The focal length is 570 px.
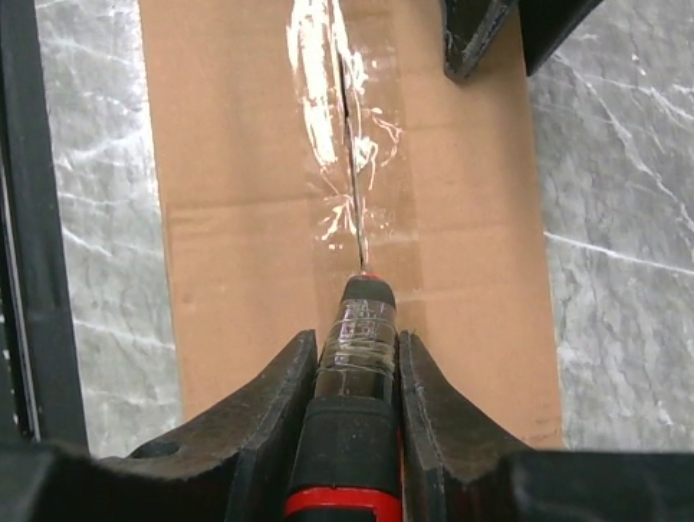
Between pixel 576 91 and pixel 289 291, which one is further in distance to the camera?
pixel 576 91

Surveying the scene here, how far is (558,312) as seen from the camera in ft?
1.140

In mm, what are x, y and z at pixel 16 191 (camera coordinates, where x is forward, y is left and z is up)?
(340, 193, 40)

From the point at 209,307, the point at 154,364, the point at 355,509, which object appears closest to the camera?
the point at 355,509

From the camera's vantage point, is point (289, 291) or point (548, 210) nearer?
point (289, 291)

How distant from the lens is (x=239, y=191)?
0.779 feet

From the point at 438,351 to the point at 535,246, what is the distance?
2.44 inches

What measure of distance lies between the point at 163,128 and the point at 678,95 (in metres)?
0.317

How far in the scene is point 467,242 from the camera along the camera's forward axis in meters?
0.241

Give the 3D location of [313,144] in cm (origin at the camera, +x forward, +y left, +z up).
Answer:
(24.0, 1.4, 4.9)

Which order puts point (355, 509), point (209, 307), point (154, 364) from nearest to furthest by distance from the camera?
1. point (355, 509)
2. point (209, 307)
3. point (154, 364)

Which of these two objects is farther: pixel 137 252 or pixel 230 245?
pixel 137 252

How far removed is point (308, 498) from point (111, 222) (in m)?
0.285

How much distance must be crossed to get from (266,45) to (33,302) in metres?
0.213

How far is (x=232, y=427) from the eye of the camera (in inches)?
3.41

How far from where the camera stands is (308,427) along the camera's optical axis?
106mm

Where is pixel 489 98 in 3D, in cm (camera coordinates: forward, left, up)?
(24.3, -6.2, 7.0)

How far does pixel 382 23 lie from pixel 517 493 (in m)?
0.237

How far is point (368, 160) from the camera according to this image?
24.1cm

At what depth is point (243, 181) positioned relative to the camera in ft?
0.780

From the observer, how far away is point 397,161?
241 mm

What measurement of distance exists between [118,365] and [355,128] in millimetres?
205

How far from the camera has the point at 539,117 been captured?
0.350 meters
